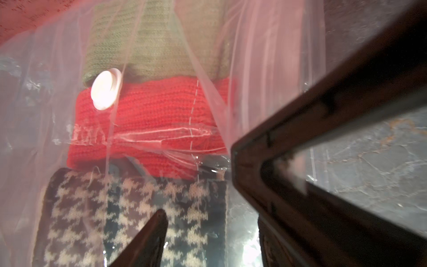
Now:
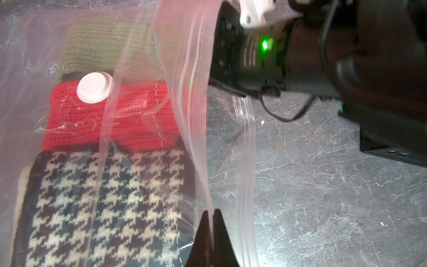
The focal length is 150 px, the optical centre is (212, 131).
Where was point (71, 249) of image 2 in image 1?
out of view
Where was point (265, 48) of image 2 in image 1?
out of view
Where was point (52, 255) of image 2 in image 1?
out of view
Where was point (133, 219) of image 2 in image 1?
out of view
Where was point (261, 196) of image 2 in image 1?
hidden
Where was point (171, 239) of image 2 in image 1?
out of view
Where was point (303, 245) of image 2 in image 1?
out of view
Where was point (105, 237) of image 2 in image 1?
out of view
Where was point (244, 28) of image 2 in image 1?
out of view
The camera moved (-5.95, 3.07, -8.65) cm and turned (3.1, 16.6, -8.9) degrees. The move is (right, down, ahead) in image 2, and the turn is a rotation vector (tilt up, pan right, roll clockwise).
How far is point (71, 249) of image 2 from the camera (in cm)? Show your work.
Match in image 1: out of view, so can't triangulate
Estimated depth ≈ 17.4 cm
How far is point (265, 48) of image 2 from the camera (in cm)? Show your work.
Match in image 1: out of view, so can't triangulate
Estimated depth ≈ 12.5 cm
